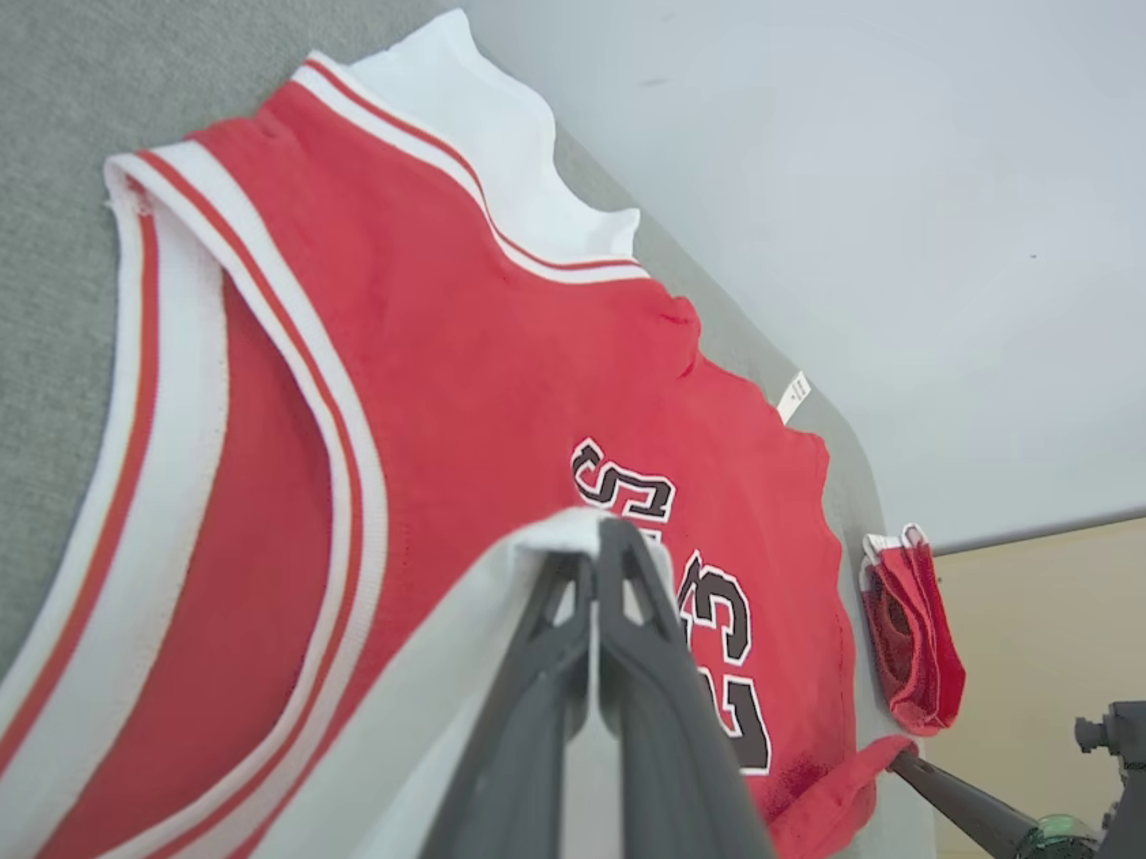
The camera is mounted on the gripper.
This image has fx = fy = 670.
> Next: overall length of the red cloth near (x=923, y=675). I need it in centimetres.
13.6 cm.
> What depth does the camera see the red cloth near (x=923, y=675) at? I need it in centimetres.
45.5 cm.
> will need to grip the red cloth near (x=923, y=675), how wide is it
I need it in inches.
2.1 in.
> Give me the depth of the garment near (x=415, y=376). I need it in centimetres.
19.3 cm.
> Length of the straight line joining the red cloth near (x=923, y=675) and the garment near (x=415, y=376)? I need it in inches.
16.6 in.
